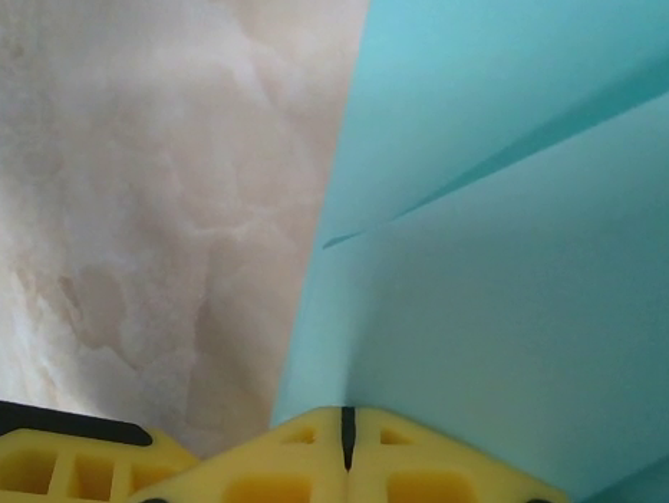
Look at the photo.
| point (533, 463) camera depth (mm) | 74 |
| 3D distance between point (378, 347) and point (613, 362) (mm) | 34 |
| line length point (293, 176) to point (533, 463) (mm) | 56 |
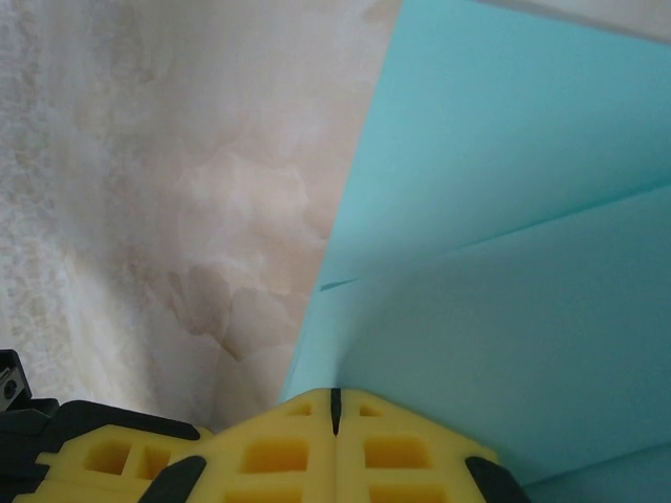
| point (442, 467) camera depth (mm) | 60 |
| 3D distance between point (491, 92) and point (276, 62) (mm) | 53 |
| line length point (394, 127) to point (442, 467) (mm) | 58 |
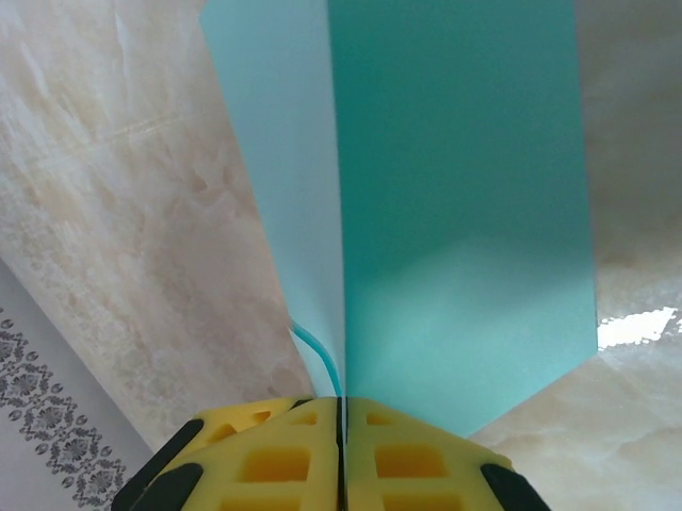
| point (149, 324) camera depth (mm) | 301 |
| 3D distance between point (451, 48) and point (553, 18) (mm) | 18 |
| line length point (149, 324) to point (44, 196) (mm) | 125 |
